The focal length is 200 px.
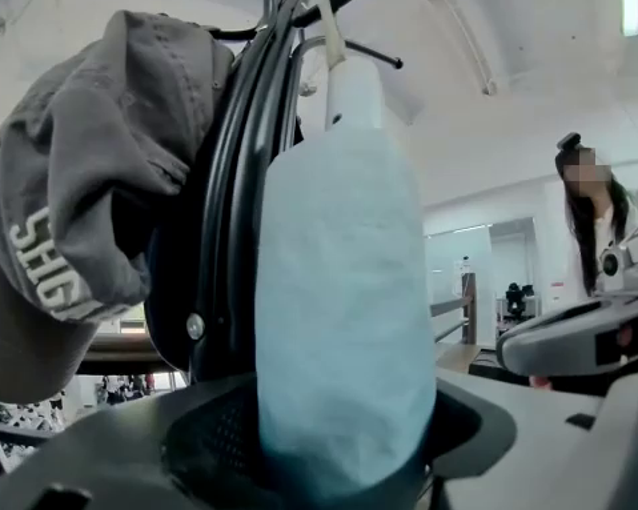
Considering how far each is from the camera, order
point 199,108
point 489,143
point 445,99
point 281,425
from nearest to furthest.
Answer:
point 281,425, point 199,108, point 489,143, point 445,99

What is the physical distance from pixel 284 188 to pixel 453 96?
135.76 inches

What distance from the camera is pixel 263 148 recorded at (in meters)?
0.122

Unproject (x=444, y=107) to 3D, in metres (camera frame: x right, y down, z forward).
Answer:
(1.694, -2.138, 2.182)

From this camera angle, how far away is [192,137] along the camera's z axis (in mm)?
92

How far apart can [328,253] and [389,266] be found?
2.2cm

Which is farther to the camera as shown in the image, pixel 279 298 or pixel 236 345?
pixel 236 345

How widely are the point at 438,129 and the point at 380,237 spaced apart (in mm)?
3184

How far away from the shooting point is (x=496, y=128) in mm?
1703

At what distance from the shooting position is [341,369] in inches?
2.34

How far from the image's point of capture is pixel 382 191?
72 mm

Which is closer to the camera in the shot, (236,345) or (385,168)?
(385,168)

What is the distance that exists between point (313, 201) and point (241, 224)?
0.050m

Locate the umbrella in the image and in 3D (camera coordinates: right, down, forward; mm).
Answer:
(342, 312), at (8, 19, 64)

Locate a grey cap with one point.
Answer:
[51, 245]

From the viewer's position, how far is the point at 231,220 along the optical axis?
0.102 m

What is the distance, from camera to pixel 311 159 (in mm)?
79

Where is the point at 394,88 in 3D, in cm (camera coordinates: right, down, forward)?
(95.4, -227.3, 218.1)

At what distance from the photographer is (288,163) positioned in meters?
0.084
